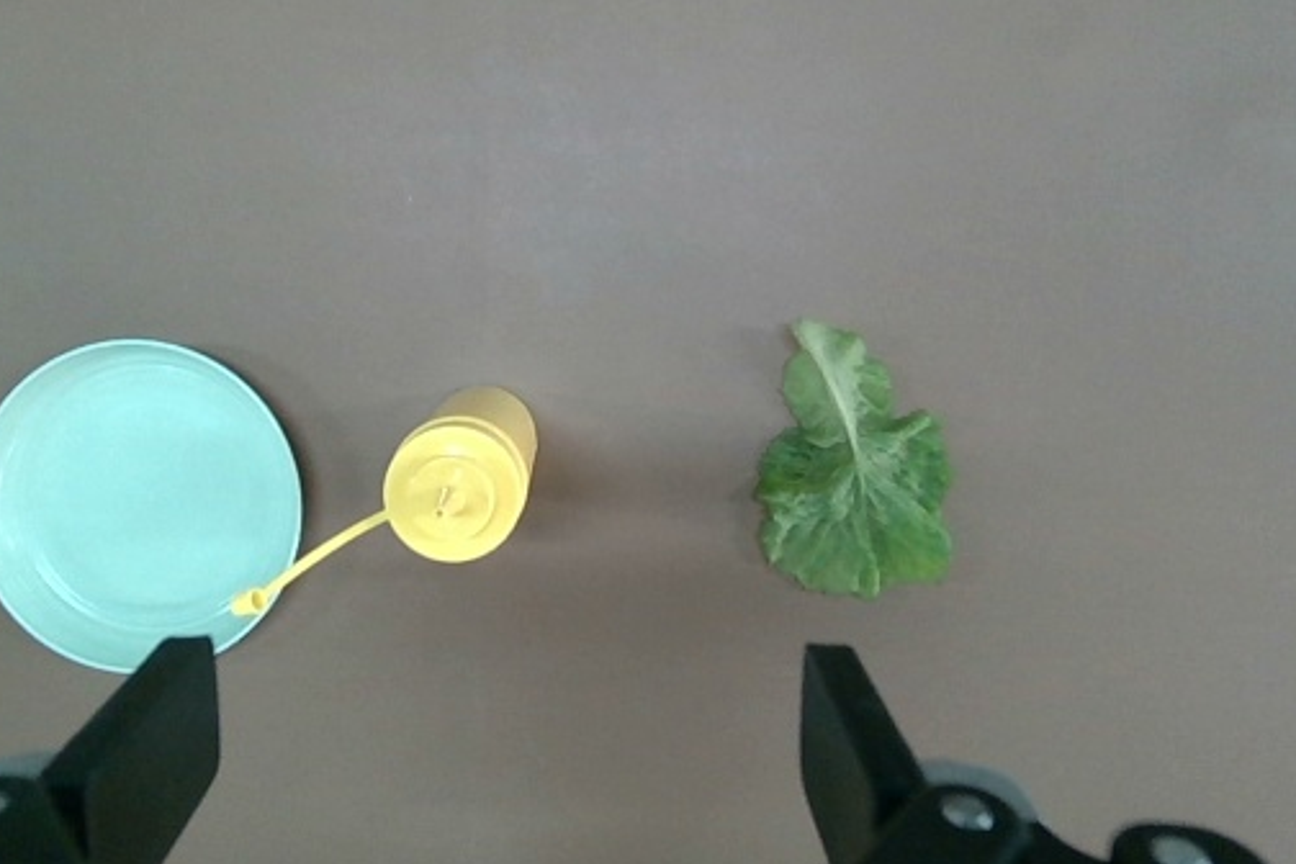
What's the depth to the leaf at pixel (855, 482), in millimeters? 585
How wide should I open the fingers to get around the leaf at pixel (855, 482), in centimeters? 11.1
